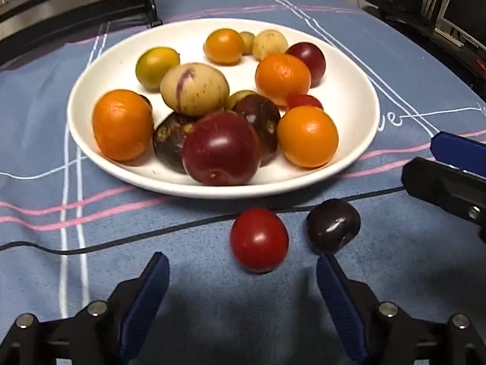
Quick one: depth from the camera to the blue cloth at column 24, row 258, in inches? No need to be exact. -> 5 in
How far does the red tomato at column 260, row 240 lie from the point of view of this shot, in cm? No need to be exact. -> 13 cm
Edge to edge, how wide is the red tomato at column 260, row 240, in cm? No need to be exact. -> 3 cm
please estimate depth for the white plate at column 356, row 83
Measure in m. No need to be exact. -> 0.22 m
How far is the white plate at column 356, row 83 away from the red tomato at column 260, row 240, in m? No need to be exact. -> 0.18 m
